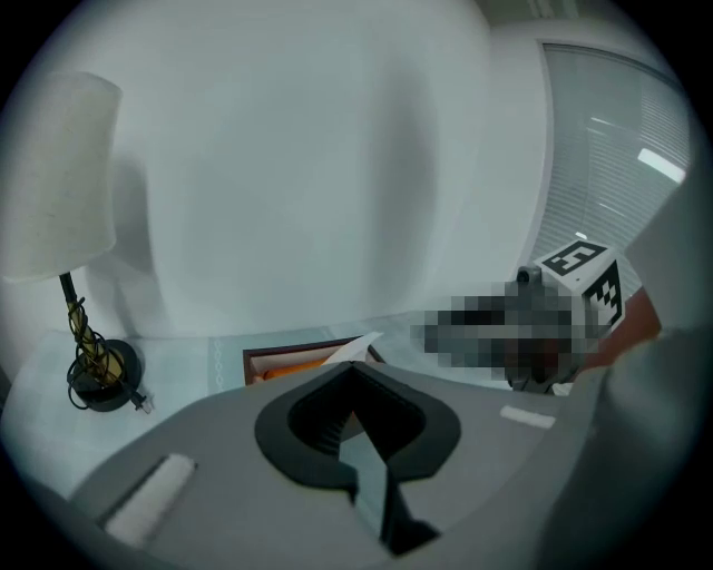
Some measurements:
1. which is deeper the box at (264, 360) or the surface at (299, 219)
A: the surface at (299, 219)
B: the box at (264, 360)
A: the surface at (299, 219)
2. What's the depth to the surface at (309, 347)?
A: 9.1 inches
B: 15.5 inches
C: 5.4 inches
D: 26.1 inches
A: 9.1 inches
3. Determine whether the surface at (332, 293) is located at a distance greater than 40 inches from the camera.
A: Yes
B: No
B: No
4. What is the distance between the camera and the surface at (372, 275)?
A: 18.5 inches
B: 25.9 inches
A: 18.5 inches
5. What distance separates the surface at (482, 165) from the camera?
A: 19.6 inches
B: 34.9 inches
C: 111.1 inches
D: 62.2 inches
A: 19.6 inches
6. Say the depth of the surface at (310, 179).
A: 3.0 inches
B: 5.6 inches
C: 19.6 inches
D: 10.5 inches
D: 10.5 inches
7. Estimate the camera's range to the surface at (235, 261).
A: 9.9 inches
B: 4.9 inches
A: 9.9 inches
